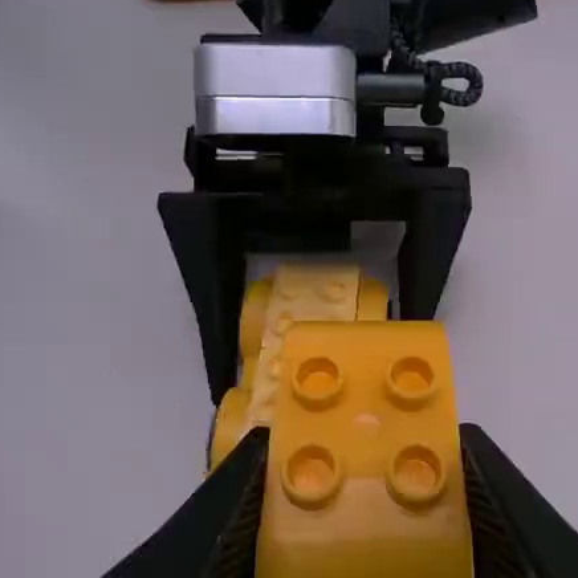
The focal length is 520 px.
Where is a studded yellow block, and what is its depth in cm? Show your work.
Pixel: (366, 481)
Edge pixels: (271, 450), (459, 450)
Span in pixels = 459 − 271 = 188 px
True span ≈ 3.0 cm
Depth = focal length × true span ÷ span in pixels = 520 × 3.0 ÷ 188 = 8.3 cm
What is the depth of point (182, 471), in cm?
18.8
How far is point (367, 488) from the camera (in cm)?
8.0
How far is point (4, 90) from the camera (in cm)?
33.1
